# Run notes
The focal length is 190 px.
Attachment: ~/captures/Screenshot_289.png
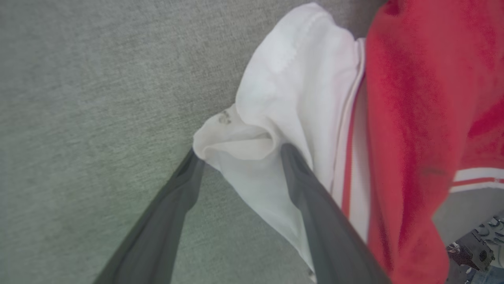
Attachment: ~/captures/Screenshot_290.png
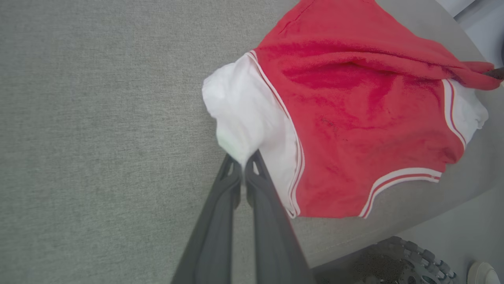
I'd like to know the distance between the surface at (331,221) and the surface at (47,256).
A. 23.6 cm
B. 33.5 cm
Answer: A.
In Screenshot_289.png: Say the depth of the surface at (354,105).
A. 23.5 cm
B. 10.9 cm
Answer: B.
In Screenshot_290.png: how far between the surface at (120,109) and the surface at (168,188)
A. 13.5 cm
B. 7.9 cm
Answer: B.
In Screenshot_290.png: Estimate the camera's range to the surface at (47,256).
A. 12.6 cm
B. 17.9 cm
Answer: A.
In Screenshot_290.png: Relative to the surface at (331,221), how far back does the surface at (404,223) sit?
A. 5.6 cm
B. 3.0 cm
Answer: B.
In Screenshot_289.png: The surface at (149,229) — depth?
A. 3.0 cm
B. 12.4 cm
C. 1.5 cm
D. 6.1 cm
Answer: D.
